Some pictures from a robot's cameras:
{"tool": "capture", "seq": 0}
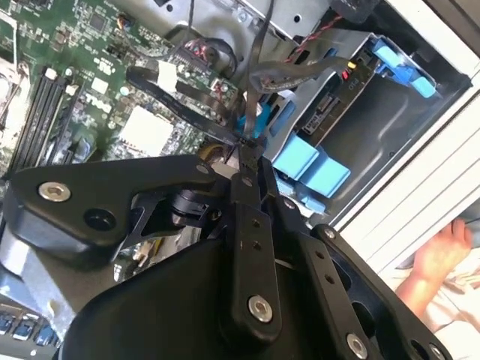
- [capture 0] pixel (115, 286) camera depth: 6.3 cm
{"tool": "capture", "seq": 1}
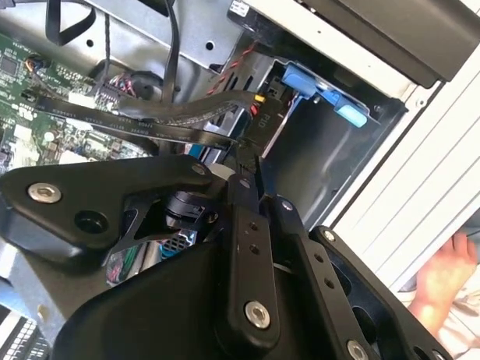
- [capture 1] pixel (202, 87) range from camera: 28.7 cm
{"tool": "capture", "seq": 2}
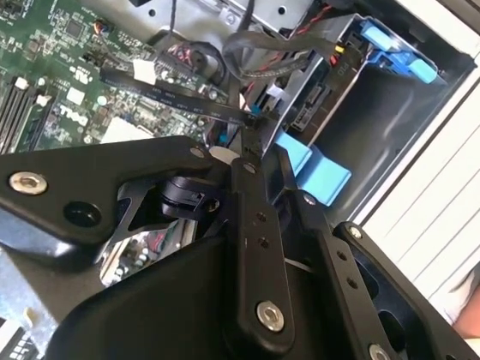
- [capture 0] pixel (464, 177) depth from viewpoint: 41.3 cm
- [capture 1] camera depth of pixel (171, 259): 7.9 cm
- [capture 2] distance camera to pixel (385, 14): 17.4 cm
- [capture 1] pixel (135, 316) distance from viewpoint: 6.0 cm
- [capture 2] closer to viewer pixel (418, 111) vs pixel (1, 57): pixel (418, 111)
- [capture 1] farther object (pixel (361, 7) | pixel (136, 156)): pixel (136, 156)
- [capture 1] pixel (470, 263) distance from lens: 55.5 cm
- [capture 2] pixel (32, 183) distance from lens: 7.1 cm
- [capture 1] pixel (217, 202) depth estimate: 11.4 cm
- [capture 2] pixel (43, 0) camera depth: 27.9 cm
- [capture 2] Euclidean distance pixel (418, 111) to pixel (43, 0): 30.3 cm
